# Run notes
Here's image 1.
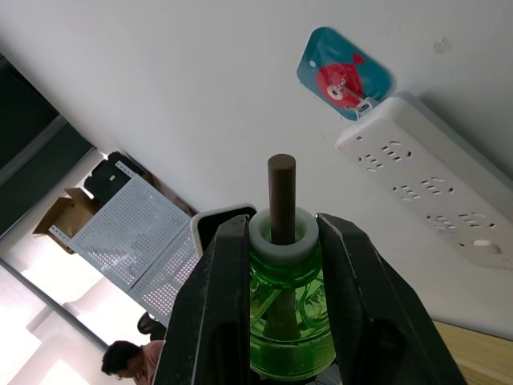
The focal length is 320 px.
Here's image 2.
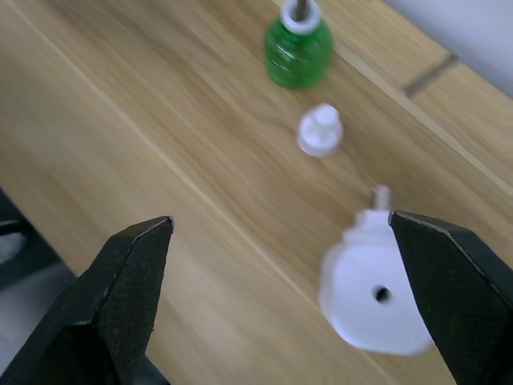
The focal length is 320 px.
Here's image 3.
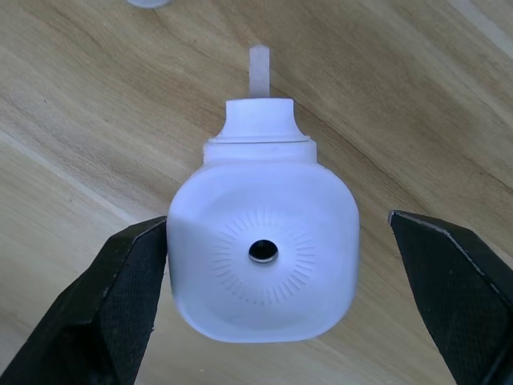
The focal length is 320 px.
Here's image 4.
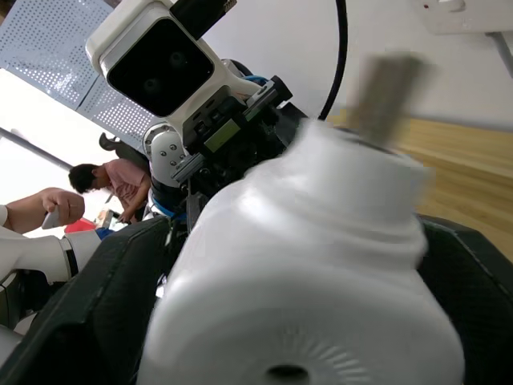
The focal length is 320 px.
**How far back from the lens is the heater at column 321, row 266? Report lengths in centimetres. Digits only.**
5.5

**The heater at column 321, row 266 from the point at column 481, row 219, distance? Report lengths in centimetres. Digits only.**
36.7

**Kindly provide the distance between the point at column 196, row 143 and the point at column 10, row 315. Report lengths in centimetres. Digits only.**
25.7

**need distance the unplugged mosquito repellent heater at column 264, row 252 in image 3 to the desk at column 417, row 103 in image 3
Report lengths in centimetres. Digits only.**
8.2

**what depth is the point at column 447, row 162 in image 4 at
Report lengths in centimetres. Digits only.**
41.0

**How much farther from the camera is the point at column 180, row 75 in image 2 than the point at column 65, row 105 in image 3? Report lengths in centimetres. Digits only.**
11.0

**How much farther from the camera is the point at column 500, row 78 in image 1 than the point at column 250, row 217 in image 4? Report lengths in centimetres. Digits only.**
11.9

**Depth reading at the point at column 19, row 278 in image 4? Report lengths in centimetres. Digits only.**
29.4

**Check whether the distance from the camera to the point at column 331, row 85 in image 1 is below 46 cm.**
yes

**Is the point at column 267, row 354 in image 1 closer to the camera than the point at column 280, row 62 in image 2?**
yes

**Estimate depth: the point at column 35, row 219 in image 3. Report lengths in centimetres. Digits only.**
12.1

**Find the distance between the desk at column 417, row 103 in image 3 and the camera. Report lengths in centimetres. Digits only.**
11.8

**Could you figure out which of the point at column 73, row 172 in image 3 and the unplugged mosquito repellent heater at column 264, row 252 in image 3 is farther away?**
point at column 73, row 172 in image 3

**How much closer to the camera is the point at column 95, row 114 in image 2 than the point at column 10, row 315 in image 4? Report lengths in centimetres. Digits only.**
5.4

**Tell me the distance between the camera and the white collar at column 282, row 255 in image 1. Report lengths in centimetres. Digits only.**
8.5

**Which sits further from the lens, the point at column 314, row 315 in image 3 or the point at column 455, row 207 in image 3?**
point at column 455, row 207 in image 3

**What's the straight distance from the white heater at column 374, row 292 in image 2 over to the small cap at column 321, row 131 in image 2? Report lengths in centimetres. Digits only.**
9.6

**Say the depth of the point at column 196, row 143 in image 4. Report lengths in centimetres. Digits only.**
15.8

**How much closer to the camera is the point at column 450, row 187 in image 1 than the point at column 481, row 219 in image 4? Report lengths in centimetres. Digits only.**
10.7

